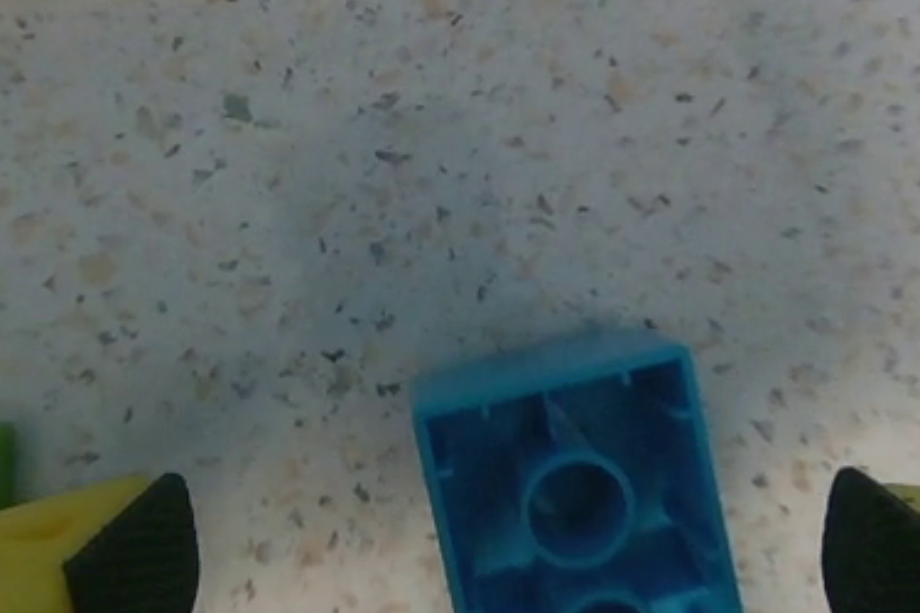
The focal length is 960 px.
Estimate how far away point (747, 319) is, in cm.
13.1
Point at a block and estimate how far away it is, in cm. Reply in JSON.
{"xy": [563, 449], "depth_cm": 10.5}
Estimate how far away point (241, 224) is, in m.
0.124
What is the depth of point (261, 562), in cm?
12.3
